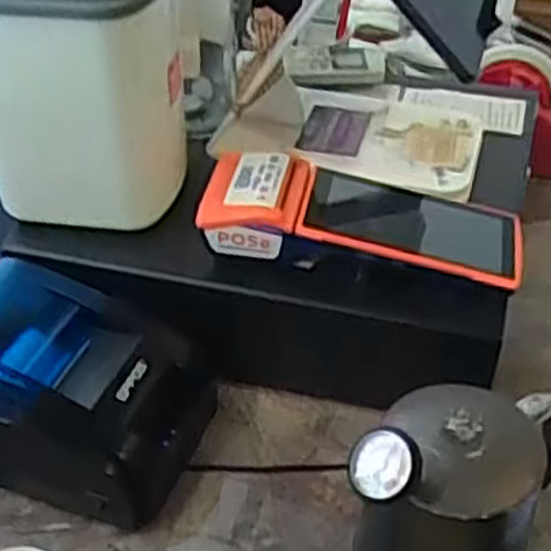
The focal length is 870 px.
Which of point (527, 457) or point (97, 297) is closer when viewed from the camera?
point (527, 457)

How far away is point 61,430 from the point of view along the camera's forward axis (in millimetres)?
533

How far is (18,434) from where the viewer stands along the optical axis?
54.1cm

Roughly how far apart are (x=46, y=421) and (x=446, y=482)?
0.251m

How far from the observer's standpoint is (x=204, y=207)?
1.953 feet

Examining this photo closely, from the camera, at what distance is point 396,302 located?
1.929ft

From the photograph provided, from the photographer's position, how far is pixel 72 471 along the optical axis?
540mm

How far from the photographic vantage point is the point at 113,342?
601 mm

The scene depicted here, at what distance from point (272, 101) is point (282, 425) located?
10.07 inches

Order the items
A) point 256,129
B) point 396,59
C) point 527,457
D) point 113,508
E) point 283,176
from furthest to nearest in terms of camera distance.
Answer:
point 396,59
point 256,129
point 283,176
point 113,508
point 527,457

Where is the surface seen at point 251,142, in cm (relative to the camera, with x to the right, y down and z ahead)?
(-1.9, -10.3, 69.8)

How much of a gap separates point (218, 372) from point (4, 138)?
0.723ft

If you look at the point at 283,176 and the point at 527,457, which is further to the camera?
the point at 283,176

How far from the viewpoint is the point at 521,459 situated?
454mm

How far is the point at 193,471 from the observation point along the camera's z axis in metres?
0.602

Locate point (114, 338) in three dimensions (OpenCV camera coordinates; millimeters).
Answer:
(-110, 44, 600)

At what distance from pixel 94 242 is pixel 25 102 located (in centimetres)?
11.1

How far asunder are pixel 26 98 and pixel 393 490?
344 mm

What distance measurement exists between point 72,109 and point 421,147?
0.932 feet

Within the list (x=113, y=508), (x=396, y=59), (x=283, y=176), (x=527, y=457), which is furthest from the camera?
(x=396, y=59)

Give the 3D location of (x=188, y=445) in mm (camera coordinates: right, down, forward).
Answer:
(-61, 119, 603)

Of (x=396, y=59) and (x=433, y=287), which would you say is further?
(x=396, y=59)

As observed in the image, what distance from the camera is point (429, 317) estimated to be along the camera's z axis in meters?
0.584
